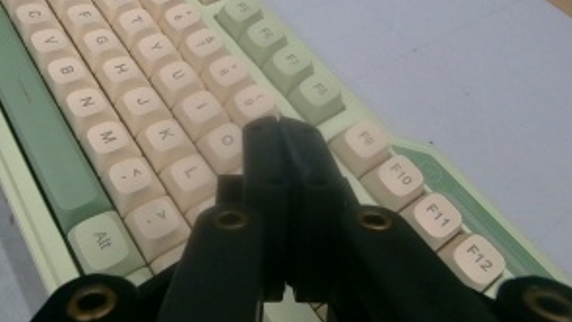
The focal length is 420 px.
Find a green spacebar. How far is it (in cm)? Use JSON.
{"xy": [63, 173], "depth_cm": 14.7}
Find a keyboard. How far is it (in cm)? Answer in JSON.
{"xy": [123, 55], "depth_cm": 18.2}
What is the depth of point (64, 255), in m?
0.137
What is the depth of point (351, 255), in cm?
6.8
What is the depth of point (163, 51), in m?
0.183
